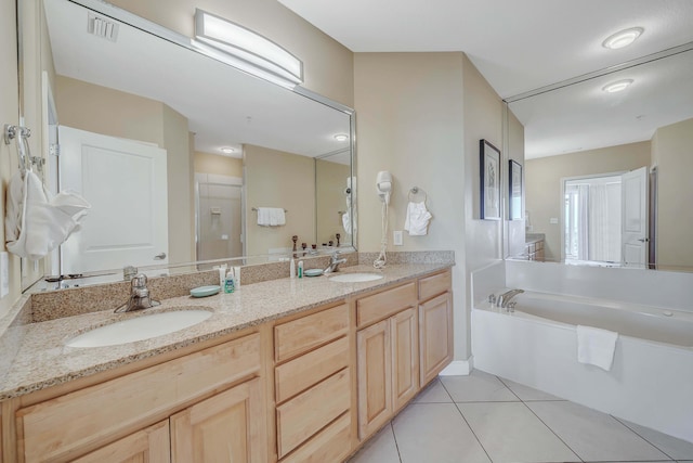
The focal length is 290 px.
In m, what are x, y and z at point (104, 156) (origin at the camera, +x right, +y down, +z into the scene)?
(-0.97, -0.30, 1.16)

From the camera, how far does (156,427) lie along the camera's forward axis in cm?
77

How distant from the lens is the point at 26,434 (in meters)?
0.59

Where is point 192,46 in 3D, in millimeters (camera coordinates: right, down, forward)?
(-754, -905, 1412)

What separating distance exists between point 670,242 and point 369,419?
2696 millimetres

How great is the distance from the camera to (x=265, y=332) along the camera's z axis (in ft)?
3.42

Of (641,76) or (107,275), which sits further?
(641,76)

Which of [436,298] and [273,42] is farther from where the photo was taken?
[436,298]

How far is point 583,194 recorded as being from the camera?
108 inches

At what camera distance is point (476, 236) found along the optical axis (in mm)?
2404

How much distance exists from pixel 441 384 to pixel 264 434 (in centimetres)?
155

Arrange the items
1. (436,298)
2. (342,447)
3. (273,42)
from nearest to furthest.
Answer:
(342,447)
(273,42)
(436,298)

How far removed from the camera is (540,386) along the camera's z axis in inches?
79.9

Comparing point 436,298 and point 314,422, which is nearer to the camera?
point 314,422

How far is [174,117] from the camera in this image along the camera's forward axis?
1.40 meters

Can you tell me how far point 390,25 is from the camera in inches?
76.4

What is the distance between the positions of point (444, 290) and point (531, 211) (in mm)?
1641

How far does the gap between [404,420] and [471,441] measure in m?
0.38

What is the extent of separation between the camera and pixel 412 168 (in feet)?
7.47

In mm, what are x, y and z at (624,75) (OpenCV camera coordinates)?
(2270, -1274, 2361)

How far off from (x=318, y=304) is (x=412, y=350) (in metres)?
0.89

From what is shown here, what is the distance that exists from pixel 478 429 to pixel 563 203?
2.31 metres

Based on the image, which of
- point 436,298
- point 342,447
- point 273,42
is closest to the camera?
point 342,447
